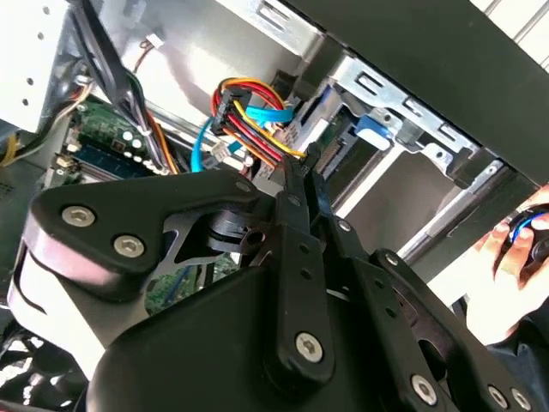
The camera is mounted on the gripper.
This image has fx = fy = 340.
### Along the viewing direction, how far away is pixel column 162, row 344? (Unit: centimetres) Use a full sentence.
The distance from the camera to pixel column 162, row 344 is 6.1 centimetres.

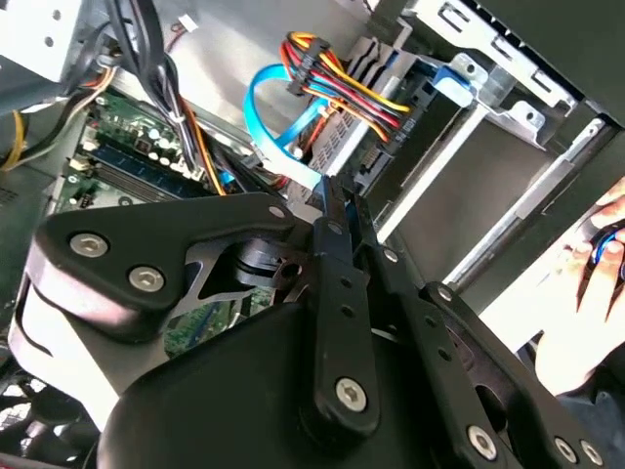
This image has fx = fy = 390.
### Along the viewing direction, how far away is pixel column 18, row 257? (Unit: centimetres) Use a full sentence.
The distance from the camera to pixel column 18, row 257 is 33.7 centimetres.

